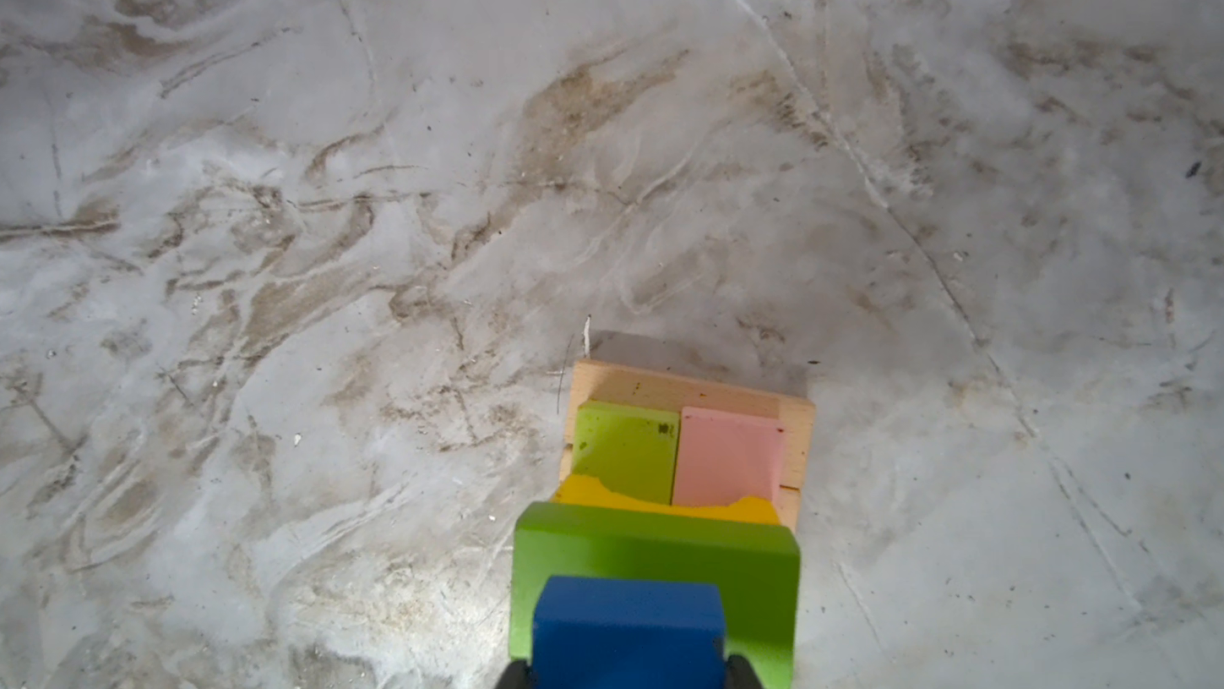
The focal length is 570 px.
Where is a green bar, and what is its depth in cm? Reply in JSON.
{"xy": [625, 440], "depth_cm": 16.1}
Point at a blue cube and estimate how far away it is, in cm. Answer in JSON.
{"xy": [625, 637], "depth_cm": 8.6}
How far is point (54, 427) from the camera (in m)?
0.216
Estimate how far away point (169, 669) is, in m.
0.217
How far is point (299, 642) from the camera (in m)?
0.210
